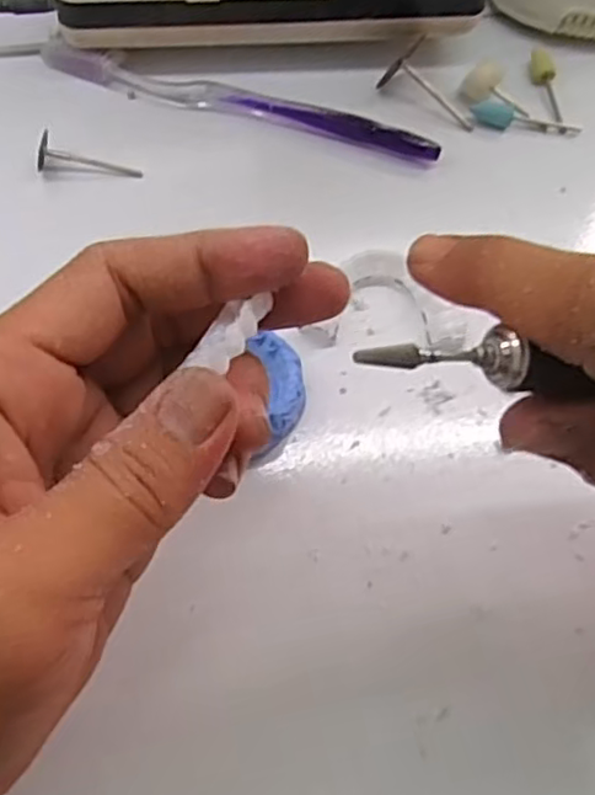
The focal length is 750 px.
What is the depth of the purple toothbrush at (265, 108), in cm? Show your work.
Opposite edges: (40, 53), (440, 154)
Real size across the view ~ 18.8 cm
Size in pixels = sqrt((440 - 40)**2 + (154 - 53)**2) = 413 px
Depth = focal length * real size / size in pixels = 750 * 18.8 / 413 = 34.1 cm
